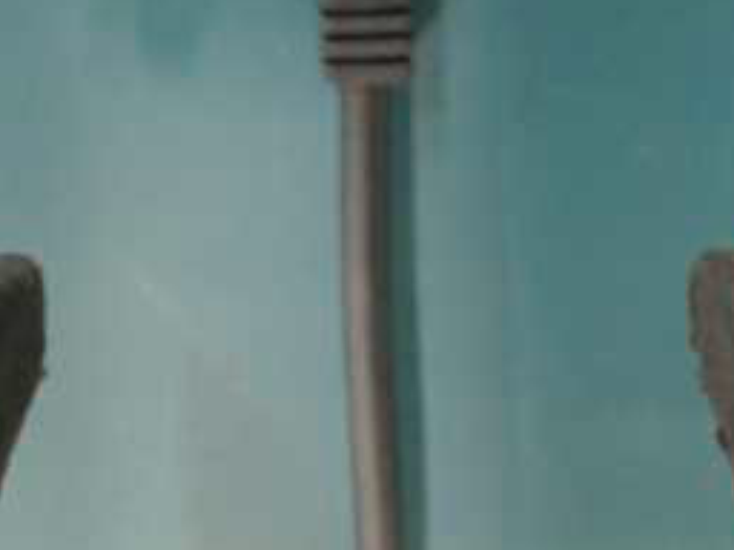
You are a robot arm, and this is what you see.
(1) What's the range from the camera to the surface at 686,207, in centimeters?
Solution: 19.9 centimeters
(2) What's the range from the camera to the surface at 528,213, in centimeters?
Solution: 20.0 centimeters
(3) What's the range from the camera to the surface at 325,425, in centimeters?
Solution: 21.0 centimeters
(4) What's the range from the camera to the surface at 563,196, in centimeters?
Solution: 19.9 centimeters
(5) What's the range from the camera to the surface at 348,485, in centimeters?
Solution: 21.3 centimeters
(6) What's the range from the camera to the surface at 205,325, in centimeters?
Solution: 20.6 centimeters
